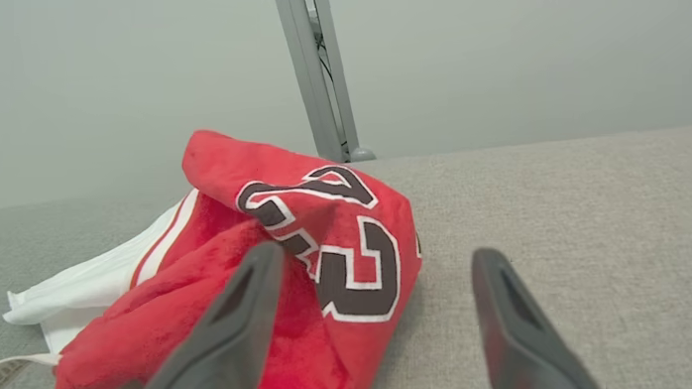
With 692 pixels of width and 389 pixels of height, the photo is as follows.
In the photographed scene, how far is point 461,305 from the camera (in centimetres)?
23.5

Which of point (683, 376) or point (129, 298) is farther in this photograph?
point (129, 298)

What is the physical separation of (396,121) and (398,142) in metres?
0.032

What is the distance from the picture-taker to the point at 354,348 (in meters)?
0.185

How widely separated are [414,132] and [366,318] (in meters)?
0.550

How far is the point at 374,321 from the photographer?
0.618ft

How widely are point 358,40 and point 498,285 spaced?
61.9 cm

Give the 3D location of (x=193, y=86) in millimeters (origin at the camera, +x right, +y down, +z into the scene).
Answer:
(-220, -155, 734)

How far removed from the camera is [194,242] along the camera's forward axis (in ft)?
0.909

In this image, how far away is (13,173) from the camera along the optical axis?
88.4 cm

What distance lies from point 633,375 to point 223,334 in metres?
0.176

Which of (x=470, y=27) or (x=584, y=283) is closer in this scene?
(x=584, y=283)

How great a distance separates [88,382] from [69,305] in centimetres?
10.3

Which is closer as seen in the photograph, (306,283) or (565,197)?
(306,283)

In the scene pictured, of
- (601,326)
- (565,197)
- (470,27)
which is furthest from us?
(470,27)

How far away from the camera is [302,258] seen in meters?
0.200

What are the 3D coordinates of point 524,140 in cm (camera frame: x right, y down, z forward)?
(25.4, -7.7, 68.0)

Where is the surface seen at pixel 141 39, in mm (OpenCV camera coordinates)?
(-286, -217, 715)

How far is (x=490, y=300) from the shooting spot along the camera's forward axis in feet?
0.289

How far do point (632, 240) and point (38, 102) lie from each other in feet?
2.823

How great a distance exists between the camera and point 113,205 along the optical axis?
46.1 centimetres

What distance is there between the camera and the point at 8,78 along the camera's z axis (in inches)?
31.12

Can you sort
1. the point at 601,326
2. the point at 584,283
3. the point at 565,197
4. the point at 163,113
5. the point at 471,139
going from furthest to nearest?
the point at 163,113
the point at 471,139
the point at 565,197
the point at 584,283
the point at 601,326
